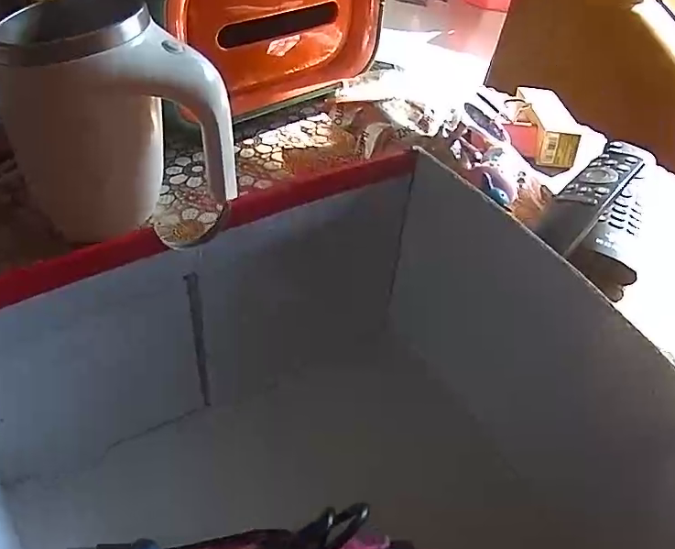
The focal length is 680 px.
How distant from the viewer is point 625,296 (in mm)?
386

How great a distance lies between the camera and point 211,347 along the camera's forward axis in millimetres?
276

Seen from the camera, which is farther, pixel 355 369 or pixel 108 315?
pixel 355 369

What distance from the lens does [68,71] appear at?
1.019 feet

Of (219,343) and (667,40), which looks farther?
(667,40)

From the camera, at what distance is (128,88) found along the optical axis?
1.074ft

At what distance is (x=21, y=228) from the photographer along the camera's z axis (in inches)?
15.83

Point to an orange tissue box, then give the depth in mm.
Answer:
[273, 20], 448 mm

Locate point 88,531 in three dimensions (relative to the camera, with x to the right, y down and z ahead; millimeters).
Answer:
(-101, 101, 249)

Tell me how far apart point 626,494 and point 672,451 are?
0.033 metres

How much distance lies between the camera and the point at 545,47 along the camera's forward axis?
85.4cm

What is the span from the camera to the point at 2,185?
436 millimetres

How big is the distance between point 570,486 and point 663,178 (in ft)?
1.086

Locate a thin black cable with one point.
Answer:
[320,537]

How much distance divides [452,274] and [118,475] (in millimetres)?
163

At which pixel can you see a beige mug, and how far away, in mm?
[100, 122], 333 mm

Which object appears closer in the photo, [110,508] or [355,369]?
[110,508]

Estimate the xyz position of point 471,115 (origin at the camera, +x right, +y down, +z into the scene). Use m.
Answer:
(0.091, -0.110, 0.453)

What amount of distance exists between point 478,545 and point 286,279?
134 mm

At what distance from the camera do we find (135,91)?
331 mm
